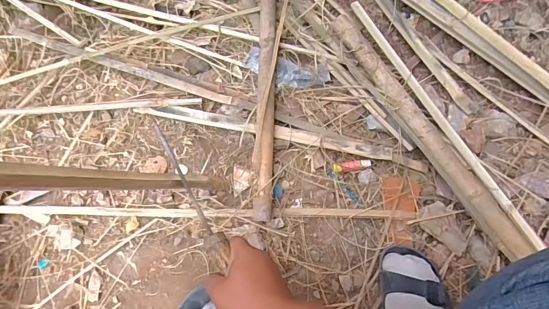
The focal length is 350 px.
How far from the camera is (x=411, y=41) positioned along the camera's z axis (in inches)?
30.29

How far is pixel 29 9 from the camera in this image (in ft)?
2.44

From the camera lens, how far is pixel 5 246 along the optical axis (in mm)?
647

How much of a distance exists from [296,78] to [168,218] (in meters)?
0.38

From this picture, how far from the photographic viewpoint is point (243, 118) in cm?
70.8

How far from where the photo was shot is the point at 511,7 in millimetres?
813

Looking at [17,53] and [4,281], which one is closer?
[4,281]

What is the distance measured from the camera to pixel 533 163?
2.205 feet

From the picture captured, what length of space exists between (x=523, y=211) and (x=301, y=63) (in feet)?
1.68

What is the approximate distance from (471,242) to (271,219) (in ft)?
1.20

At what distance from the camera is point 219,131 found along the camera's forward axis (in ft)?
2.40

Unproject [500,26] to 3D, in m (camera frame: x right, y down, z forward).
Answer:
(0.523, -0.295, 0.806)

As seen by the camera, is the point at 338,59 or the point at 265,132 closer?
the point at 265,132

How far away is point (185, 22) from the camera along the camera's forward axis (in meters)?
0.75

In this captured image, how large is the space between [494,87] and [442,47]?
0.14 meters

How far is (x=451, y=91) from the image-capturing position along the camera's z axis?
2.365 feet

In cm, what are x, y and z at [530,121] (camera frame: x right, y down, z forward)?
(51.7, -6.8, 70.4)

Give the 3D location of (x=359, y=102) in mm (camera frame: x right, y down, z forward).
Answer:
(174, -105, 710)

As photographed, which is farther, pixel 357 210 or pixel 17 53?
pixel 17 53

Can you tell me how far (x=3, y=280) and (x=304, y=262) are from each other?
21.31 inches

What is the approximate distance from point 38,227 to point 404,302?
0.68 metres
